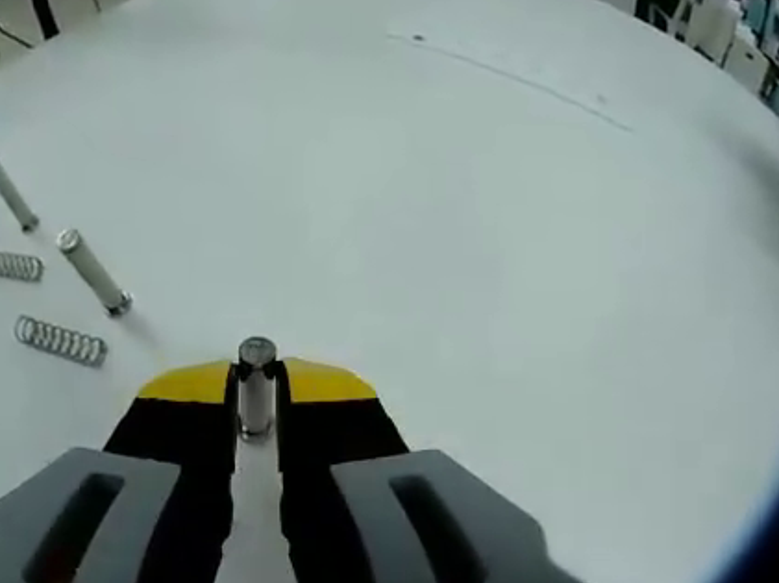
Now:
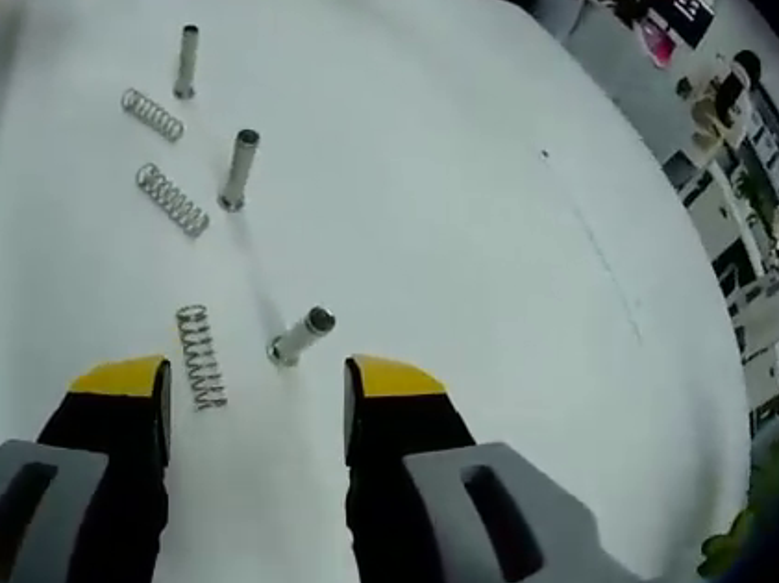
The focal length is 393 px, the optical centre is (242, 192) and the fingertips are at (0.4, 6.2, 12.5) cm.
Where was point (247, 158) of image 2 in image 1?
[90, 261]
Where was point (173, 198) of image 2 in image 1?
[60, 338]
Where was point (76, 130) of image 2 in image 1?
out of view
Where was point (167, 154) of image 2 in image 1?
[37, 296]
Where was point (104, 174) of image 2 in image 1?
out of view
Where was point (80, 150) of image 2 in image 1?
out of view
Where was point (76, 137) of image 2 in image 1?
out of view
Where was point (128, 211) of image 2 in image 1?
[29, 372]
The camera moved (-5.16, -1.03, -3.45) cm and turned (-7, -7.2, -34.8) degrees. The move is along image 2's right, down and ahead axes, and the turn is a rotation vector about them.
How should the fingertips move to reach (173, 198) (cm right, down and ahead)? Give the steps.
Match in image 1: (60, 338)
Lens distortion: too large to triangulate
Depth by eye ~ 23.1 cm
Right of the camera ~ -4.2 cm
Down from the camera ~ 0.4 cm
Offset = (right, down, depth) - fingertips = (-4.2, 0.4, 23.1) - (0.4, 6.2, 12.5) = (-4.6, -5.8, 10.6) cm
Between the fingers? no
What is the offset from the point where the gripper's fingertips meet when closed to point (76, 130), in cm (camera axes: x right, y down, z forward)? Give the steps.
Match in image 1: out of view, so can't triangulate
Depth by eye ~ 25.4 cm
Right of the camera ~ -11.6 cm
Down from the camera ~ -4.3 cm
Offset = (right, down, depth) - fingertips = (-11.6, -4.3, 25.4) - (0.4, 6.2, 12.5) = (-12.0, -10.5, 12.9) cm
Between the fingers? no
